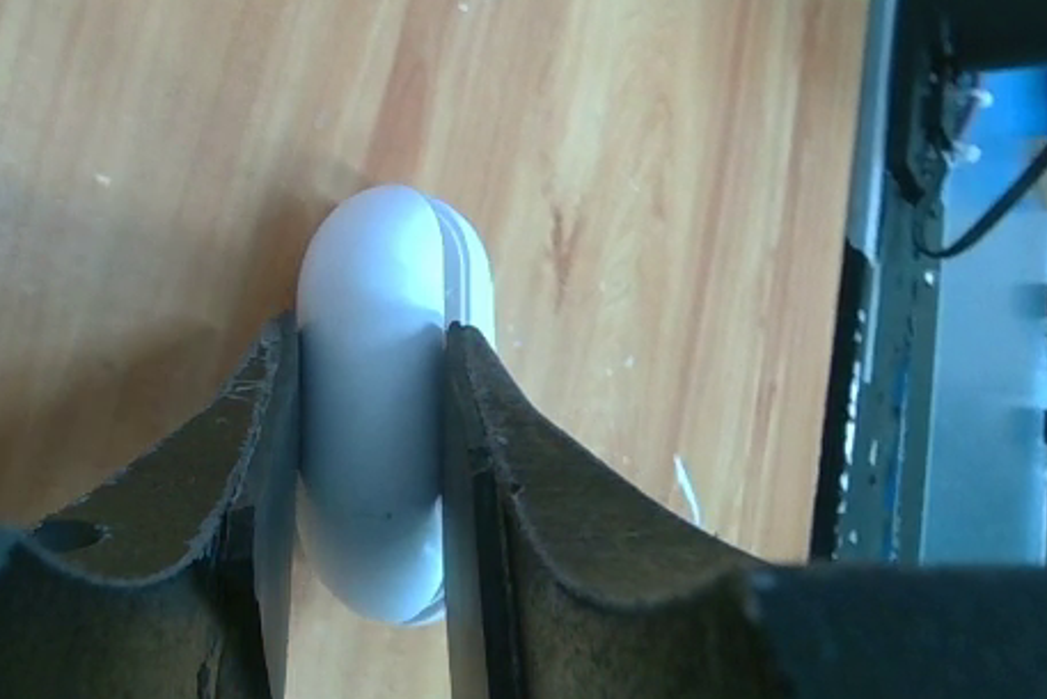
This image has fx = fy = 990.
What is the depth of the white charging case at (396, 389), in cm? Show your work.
Real size ≈ 6.5 cm
Opposite edges: (396, 186), (396, 622)
Size in the image = 622 − 186 = 436 px
Depth = focal length × real size ÷ size in the image = 990 × 6.5 ÷ 436 = 14.8 cm
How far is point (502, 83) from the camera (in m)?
0.215
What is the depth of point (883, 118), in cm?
45.1
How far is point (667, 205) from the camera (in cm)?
27.7
